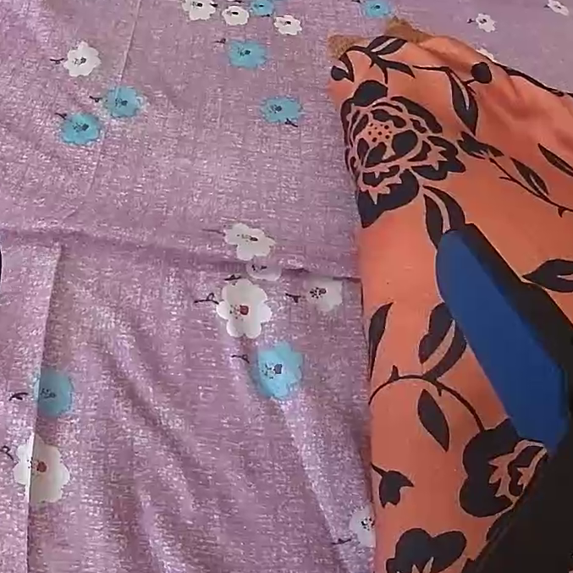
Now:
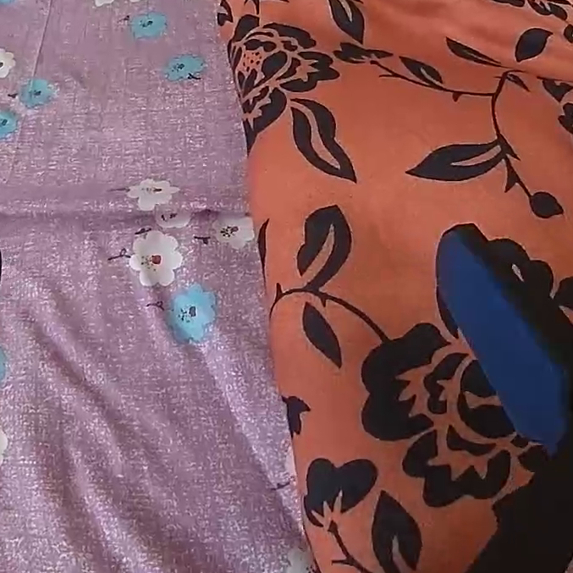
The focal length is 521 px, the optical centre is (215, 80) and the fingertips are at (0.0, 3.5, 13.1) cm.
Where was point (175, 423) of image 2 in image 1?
[250, 476]
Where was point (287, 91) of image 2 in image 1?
[419, 176]
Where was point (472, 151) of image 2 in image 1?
[572, 268]
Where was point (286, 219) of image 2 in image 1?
[410, 305]
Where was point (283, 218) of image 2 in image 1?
[408, 304]
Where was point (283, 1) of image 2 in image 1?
[410, 75]
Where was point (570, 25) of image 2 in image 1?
out of view
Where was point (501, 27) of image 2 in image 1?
out of view
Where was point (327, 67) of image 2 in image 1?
[455, 158]
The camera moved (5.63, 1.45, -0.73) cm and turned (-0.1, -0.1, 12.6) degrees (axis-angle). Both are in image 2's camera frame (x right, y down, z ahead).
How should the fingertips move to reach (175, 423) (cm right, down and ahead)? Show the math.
Match in image 1: (250, 476)
Lens distortion: too large to triangulate
Depth ~ 15.2 cm
Right of the camera ~ -1.4 cm
Down from the camera ~ 11.9 cm
Offset = (right, down, depth) - fingertips = (-1.4, 11.9, 15.2) - (0.0, 3.5, 13.1) = (-1.4, 8.4, 2.1) cm
Between the fingers? no
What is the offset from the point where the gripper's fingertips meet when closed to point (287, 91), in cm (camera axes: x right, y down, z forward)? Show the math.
Match in image 1: (419, 176)
Lens distortion: too large to triangulate
Depth ~ 19.0 cm
Right of the camera = (x - centre x) * depth / focal length = (287 - 215) * 19.0 / 521 = 2.6 cm
Down from the camera = (y - centre y) * depth / focal length = (91 - 80) * 19.0 / 521 = 0.4 cm
Offset = (right, down, depth) - fingertips = (2.6, 0.4, 19.0) - (0.0, 3.5, 13.1) = (2.6, -3.1, 5.9) cm
Between the fingers? no
